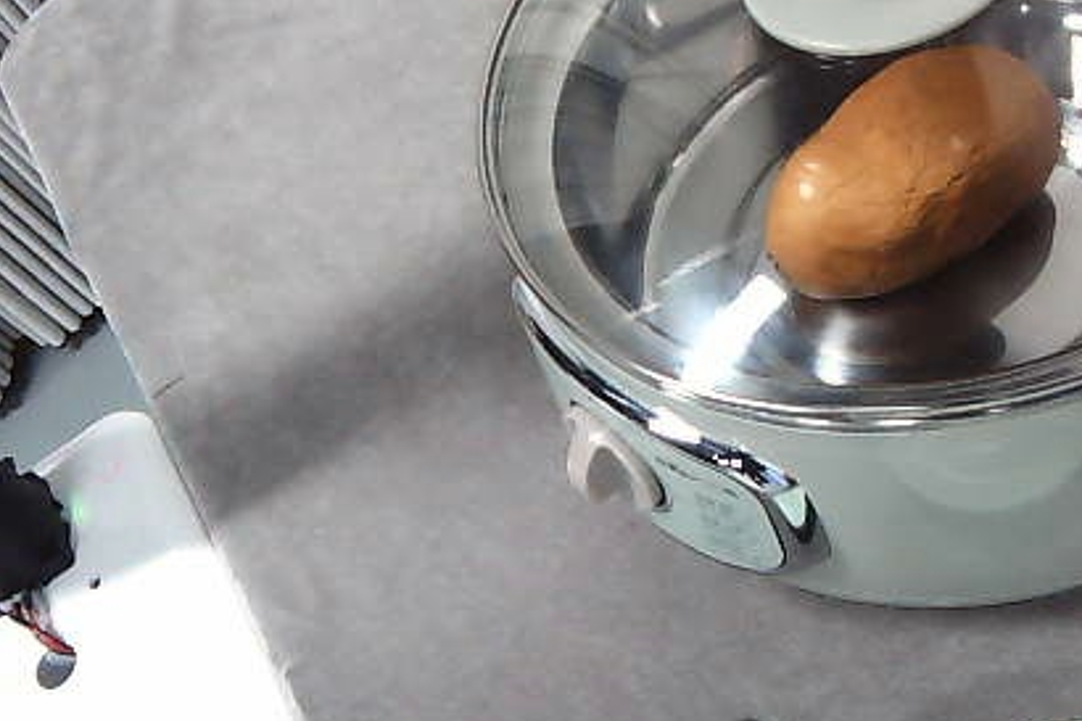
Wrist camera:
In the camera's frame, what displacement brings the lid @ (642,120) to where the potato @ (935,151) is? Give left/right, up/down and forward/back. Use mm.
77 right, then 31 down, then 72 back
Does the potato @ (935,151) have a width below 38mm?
no
